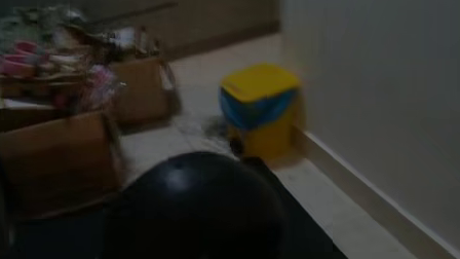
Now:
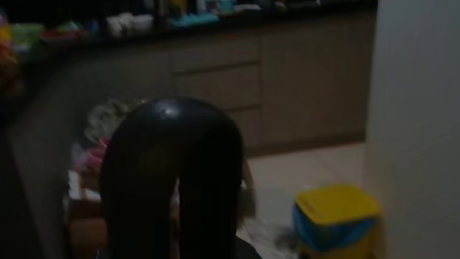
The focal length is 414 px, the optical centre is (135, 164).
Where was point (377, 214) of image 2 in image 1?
[297, 86]
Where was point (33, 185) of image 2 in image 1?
out of view
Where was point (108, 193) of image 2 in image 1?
on the gripper
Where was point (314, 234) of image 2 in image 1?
[242, 113]
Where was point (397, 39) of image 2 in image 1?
out of view
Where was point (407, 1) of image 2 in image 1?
out of view
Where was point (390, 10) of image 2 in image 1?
out of view
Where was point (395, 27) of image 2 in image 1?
out of view
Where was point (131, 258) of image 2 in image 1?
on the gripper
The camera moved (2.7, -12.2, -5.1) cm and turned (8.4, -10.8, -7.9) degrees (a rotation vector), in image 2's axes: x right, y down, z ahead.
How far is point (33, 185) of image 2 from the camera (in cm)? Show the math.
In image 1: out of view, so can't triangulate
Depth ≈ 109.1 cm
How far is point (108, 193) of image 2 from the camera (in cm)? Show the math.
In image 1: it moves with the camera, so can't triangulate
Depth ≈ 6.5 cm
